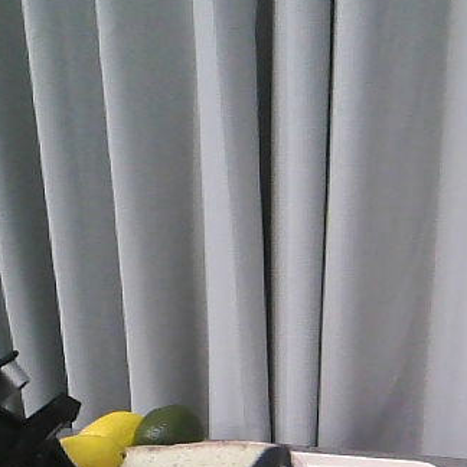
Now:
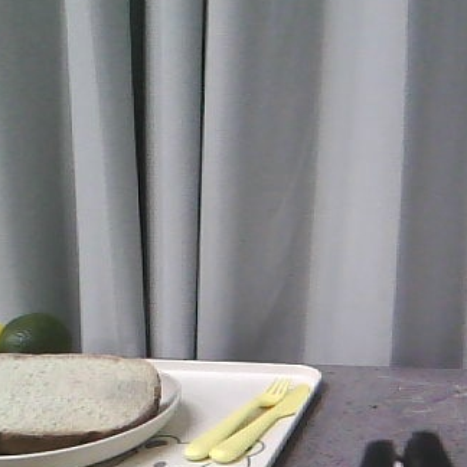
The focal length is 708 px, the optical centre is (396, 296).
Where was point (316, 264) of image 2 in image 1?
[435, 350]
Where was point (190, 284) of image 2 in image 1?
[313, 372]
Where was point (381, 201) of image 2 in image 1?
out of view
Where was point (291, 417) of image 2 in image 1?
out of view
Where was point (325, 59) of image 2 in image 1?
[446, 149]
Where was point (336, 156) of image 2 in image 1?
[457, 244]
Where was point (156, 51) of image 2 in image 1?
[284, 149]
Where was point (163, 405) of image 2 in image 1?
out of view
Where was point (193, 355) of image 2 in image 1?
[314, 441]
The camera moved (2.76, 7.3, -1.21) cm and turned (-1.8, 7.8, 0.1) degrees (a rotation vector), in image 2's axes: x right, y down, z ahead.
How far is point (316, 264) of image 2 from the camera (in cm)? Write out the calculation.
Match in image 1: (435, 350)
Lens distortion: small
Without the rotation = (435, 350) rotated by (1.8, -7.8, -0.1) degrees = (339, 328)
Parallax in y = 328 − 264 = 64 px
Pixels from centre = 328 − 296 = 32 px
Depth = (focal length × move down − pixels from centre × move ahead) ÷ parallax = (708 × 7.3 − 32 × (-1.21)) ÷ 64 = (5168.4 − (-38.72)) ÷ 64 = 5207.12 ÷ 64 = 81.4 cm
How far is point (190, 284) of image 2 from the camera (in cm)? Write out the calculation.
Match in image 1: (313, 372)
Lens distortion: small
Without the rotation = (313, 372) rotated by (1.8, -7.8, -0.1) degrees = (214, 351)
Parallax in y = 351 − 284 = 67 px
Pixels from centre = 351 − 296 = 55 px
Depth = (focal length × move down − pixels from centre × move ahead) ÷ parallax = (708 × 7.3 − 55 × (-1.21)) ÷ 67 = (5168.4 − (-66.55)) ÷ 67 = 5234.95 ÷ 67 = 78.1 cm
